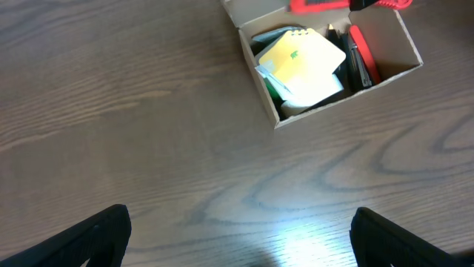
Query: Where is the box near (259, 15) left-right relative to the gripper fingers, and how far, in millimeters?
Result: 28 mm right
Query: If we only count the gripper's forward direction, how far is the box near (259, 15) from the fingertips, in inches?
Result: approximately 11.0 in
